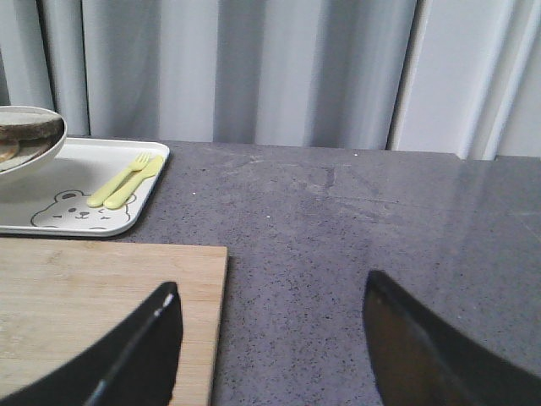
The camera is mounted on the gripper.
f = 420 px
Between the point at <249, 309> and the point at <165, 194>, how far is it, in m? Around 0.249 m.
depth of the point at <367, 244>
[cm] Around 50.6 cm.
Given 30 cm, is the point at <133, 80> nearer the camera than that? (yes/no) No.
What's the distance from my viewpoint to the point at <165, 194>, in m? Around 0.584 m.
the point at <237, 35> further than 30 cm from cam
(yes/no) Yes.
